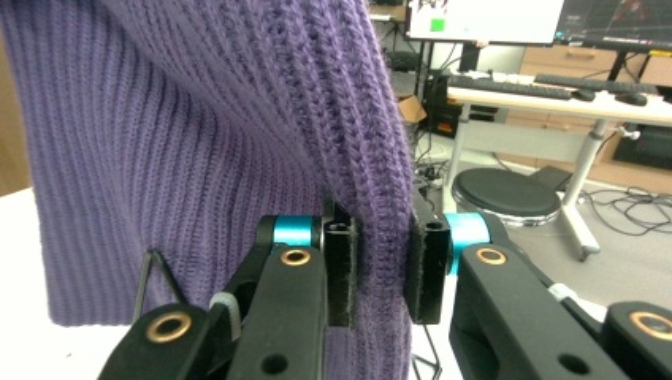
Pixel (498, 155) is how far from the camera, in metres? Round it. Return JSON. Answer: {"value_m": 2.35}
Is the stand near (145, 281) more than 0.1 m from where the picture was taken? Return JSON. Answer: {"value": true}
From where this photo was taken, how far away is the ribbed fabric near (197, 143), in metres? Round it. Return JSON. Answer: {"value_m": 0.13}
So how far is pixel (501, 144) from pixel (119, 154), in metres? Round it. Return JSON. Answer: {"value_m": 1.83}
